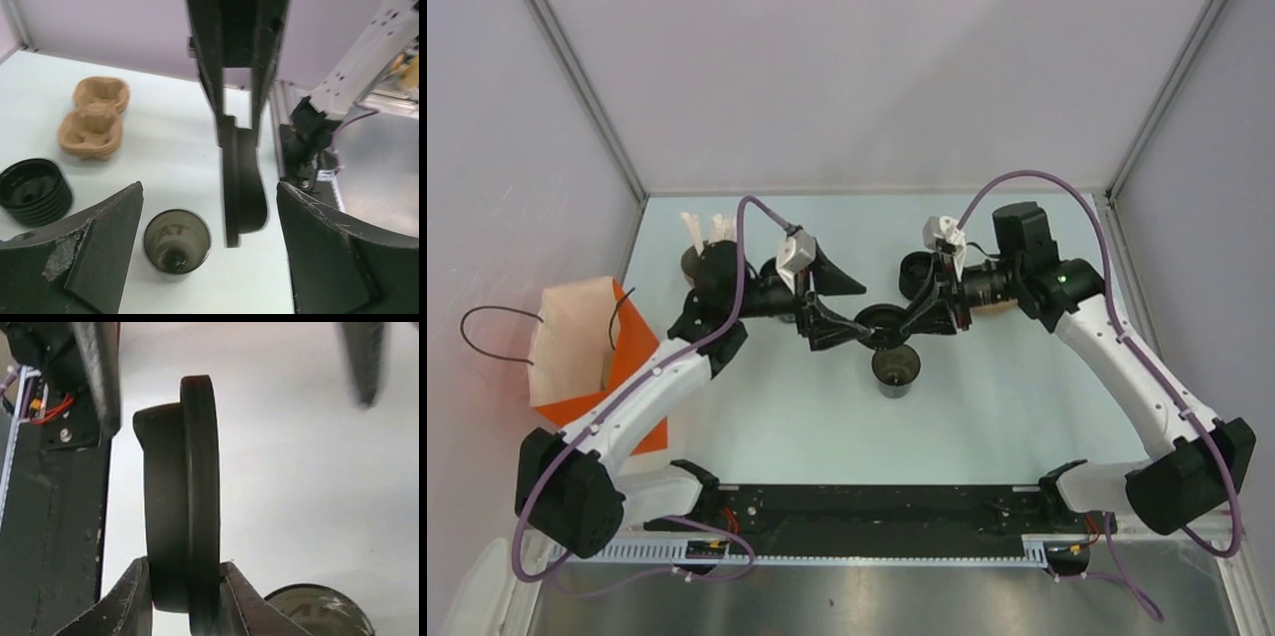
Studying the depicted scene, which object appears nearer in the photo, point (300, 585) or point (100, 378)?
point (100, 378)

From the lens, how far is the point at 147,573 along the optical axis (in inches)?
5.14

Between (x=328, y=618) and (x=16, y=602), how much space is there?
12.50 inches

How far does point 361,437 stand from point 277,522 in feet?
0.39

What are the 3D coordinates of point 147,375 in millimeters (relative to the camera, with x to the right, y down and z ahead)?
(-73, -121, 568)

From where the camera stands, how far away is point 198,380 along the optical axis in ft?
0.51

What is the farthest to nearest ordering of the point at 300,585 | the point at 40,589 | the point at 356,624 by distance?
the point at 40,589 → the point at 300,585 → the point at 356,624

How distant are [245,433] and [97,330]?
1.182 feet

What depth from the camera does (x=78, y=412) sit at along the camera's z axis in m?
0.56

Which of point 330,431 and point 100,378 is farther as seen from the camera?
point 330,431

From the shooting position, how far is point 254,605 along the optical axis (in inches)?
4.05

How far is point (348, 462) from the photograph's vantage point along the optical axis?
46.4cm

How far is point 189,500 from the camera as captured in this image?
0.13 m

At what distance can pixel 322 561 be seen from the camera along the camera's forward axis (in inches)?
16.75

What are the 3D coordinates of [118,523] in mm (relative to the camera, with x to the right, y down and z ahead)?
(-94, 47, 486)

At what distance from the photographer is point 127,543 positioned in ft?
1.56

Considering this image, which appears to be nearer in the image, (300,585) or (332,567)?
(300,585)

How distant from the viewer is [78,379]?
1.796ft

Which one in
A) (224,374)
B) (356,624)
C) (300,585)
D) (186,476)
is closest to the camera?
(186,476)

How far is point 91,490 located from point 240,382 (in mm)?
201

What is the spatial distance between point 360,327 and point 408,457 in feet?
1.09

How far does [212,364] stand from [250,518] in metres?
0.20

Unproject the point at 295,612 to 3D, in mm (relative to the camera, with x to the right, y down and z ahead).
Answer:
(58, 90, 318)
